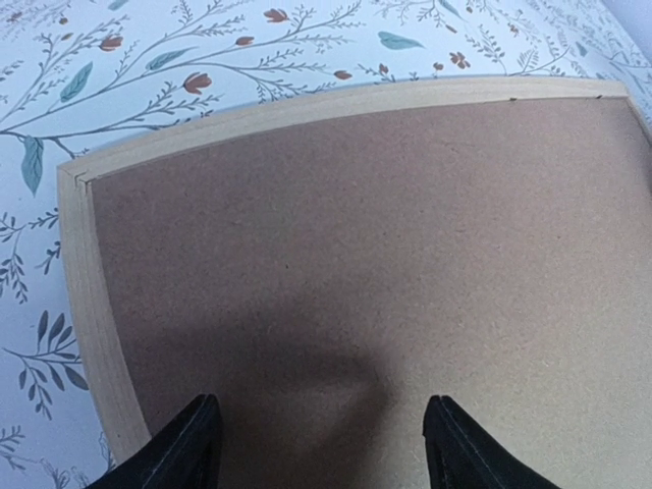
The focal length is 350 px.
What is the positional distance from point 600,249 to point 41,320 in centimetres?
29.5

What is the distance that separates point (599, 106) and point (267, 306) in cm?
29.4

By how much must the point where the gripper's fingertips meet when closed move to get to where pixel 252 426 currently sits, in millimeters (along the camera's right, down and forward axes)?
(-26, 15, 17)

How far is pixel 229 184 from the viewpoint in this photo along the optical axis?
0.456ft

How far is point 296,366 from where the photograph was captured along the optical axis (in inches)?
4.67

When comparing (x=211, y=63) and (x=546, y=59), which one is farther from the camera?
(x=546, y=59)

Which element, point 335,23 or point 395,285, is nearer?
point 395,285

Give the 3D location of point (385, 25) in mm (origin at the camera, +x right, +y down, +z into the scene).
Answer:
(42, -142, 199)

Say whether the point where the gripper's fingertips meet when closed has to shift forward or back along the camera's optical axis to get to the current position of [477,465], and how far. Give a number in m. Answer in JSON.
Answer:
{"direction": "back", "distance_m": 0.035}

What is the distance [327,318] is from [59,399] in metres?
0.12

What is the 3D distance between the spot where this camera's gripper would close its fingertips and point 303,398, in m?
0.02

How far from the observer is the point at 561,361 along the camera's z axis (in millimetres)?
135

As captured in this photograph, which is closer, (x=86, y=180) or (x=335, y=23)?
(x=86, y=180)

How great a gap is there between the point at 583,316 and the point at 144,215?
0.22 metres

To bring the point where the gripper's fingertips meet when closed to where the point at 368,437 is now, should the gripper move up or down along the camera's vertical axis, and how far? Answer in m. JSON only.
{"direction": "down", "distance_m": 0.021}

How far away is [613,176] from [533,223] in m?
0.11

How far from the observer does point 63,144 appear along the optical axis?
0.14 meters

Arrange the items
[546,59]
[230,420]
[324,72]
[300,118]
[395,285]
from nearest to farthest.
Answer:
1. [230,420]
2. [395,285]
3. [300,118]
4. [324,72]
5. [546,59]

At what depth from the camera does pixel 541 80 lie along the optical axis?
209 mm

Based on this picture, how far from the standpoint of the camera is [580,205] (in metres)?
0.17

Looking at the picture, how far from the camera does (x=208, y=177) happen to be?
5.48 inches

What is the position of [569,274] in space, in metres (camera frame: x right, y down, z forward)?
(0.131, 0.018, 0.151)

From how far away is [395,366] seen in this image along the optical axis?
4.84 inches

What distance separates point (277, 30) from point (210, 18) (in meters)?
0.04

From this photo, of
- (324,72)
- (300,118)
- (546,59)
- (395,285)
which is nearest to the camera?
(395,285)

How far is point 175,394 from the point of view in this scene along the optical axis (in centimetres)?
11.3

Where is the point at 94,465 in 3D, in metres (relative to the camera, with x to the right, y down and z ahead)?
(-0.095, 0.093, 0.101)
